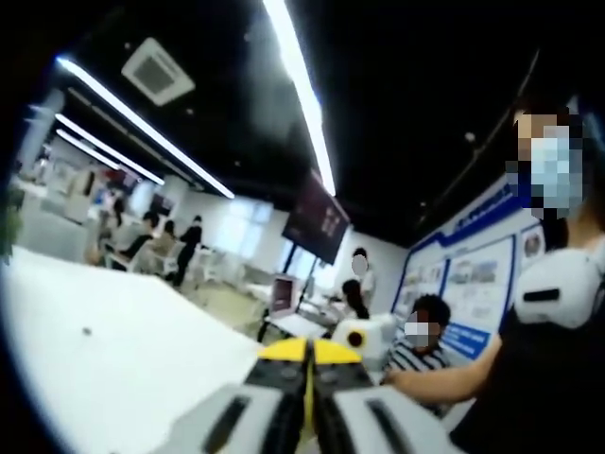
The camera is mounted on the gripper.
Assess if the point at (167, 145) is at a larger distance from the camera than the point at (273, 97). -> yep
How far does the point at (203, 305) lie from the point of view of this shot? A rough figure will do. -> 2.8 meters
The point at (256, 321) vs the point at (319, 279): is the first one nearer the camera? -> yep
Camera-wise, the point at (176, 139) or the point at (190, 163), which is closer? -> the point at (176, 139)
Quick check: how far is the point at (190, 163) from the point at (203, 305)? A rough figure will do. -> 3.2 meters
